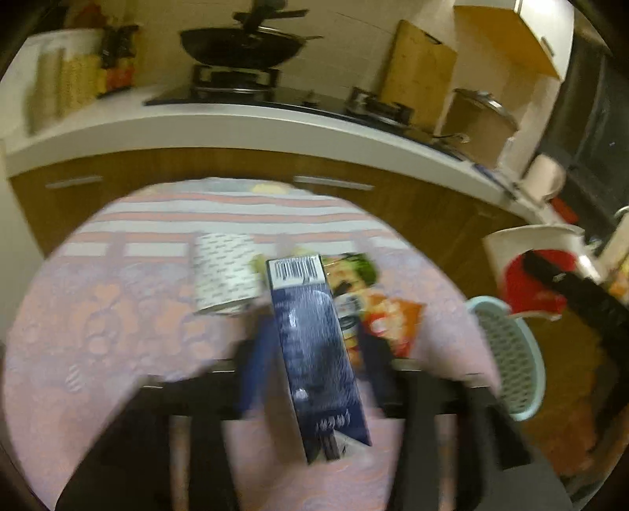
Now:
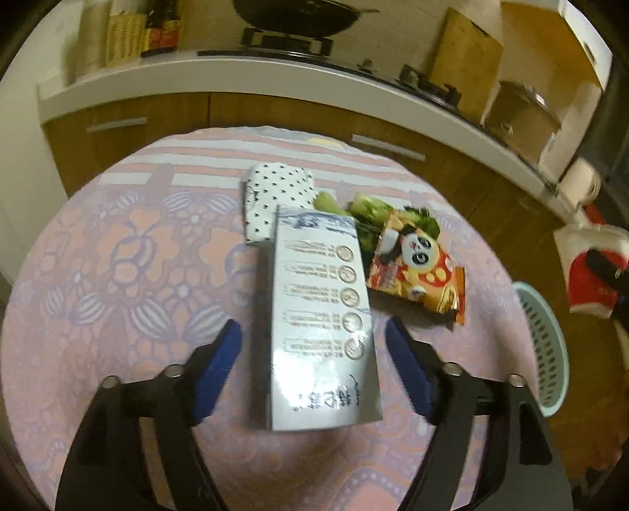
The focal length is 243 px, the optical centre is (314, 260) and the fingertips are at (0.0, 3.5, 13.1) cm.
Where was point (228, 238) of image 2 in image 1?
[179, 308]
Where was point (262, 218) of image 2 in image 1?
[205, 287]
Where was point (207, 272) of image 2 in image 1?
[165, 343]
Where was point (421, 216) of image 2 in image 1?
[359, 263]
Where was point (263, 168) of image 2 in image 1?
[203, 239]
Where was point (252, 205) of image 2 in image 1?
[196, 275]
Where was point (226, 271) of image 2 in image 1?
[179, 340]
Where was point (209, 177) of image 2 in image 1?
[159, 245]
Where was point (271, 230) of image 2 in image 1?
[214, 297]
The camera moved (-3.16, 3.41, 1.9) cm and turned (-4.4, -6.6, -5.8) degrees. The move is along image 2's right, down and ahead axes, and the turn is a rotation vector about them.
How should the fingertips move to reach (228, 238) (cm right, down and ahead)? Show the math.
In image 1: (179, 308)
Lens distortion: too large to triangulate
Depth: about 18.0 cm
Right of the camera: about -6.7 cm
Down from the camera: about -1.7 cm
Offset = (right, down, depth) - fingertips = (-6.7, -1.7, 18.0) - (0.0, 3.5, 13.1) = (-6.7, -5.2, 4.9) cm
If I closed now, would that point be between the fingertips? no
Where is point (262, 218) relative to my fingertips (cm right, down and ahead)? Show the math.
In image 1: (205, 287)
Lens distortion: too large to triangulate
Depth: about 18.7 cm
Right of the camera = (x - centre x) * depth / focal length = (262 - 314) * 18.7 / 243 = -4.0 cm
Down from the camera = (y - centre y) * depth / focal length = (218 - 260) * 18.7 / 243 = -3.2 cm
Offset = (right, down, depth) - fingertips = (-4.0, -3.2, 18.7) - (0.0, 3.5, 13.1) = (-4.0, -6.7, 5.6) cm
If I closed now, would that point be between the fingertips? no
